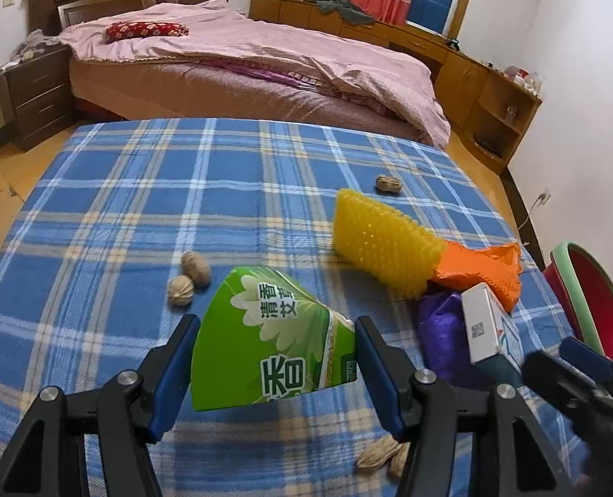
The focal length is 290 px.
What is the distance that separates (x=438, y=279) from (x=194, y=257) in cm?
15.9

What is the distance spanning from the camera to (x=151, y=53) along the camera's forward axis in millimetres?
870

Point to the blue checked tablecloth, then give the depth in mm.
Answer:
(118, 216), 195 mm

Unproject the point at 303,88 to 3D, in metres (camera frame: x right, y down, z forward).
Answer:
(0.001, -0.494, 0.807)

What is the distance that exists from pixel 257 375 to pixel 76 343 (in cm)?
12.1

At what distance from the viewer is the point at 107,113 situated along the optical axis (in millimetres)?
1092

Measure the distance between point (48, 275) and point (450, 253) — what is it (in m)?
0.29

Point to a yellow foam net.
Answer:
[384,244]

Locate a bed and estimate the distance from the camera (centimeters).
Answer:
[260,59], 81.4 centimeters

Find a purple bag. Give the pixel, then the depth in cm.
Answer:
(441, 334), 17.0 cm

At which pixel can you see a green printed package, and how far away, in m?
[270, 339], 0.098 m

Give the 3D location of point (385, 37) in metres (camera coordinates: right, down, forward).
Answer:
(0.870, -2.142, 2.341)

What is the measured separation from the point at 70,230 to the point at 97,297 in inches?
2.86

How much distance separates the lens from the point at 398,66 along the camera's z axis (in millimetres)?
1285

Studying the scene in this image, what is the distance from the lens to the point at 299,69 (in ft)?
2.63

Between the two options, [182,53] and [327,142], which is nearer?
[327,142]

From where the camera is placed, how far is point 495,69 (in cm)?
228.3

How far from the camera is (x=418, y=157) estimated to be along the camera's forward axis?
387 mm

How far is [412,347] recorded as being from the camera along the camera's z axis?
0.588ft

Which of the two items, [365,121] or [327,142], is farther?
[365,121]

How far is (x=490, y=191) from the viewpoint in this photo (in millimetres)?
1802

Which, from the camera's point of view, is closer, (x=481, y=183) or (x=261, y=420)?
(x=261, y=420)
